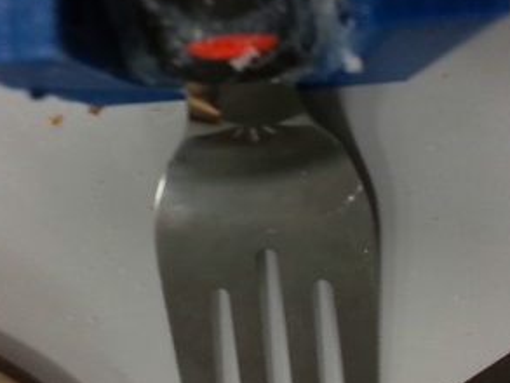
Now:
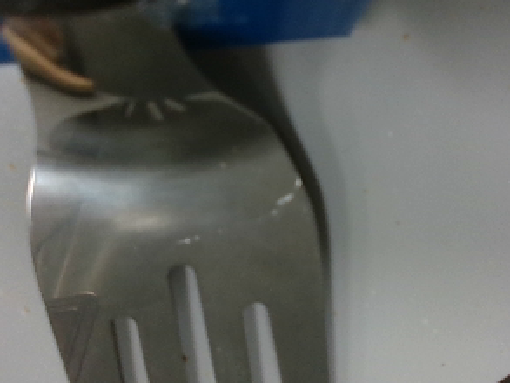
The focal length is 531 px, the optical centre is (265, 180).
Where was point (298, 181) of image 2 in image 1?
[360, 186]
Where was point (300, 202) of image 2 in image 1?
[361, 201]
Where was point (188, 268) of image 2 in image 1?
[271, 252]
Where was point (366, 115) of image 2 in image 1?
[412, 135]
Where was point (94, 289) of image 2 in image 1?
[200, 267]
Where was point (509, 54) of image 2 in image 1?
out of view
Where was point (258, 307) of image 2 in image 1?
[324, 283]
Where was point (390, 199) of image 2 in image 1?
[430, 200]
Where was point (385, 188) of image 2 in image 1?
[426, 192]
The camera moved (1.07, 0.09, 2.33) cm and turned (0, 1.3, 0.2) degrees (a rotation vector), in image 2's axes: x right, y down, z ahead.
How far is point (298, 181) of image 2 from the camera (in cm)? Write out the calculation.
Match in image 1: (360, 186)
Lens distortion: small
Without the rotation = (360, 186) rotated by (0, -1.3, -0.2) degrees = (348, 186)
Shift in x = 348 - 298 = 50 px
Pixels from centre = 348 - 265 = 83 px
Depth = (focal length * move right - pixels from centre * move ahead) / shift = (531 * 1.07 - 83 * 2.33) / 50 = (568.17 - 193.39) / 50 = 374.78 / 50 = 7.5 cm
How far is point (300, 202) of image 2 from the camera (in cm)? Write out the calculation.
Match in image 1: (361, 201)
Lens distortion: small
Without the rotation = (361, 201) rotated by (0, -1.3, -0.2) degrees = (349, 201)
Shift in x = 349 - 300 = 49 px
Pixels from centre = 349 - 265 = 84 px
Depth = (focal length * move right - pixels from centre * move ahead) / shift = (531 * 1.07 - 84 * 2.33) / 49 = (568.17 - 195.72) / 49 = 372.45 / 49 = 7.6 cm
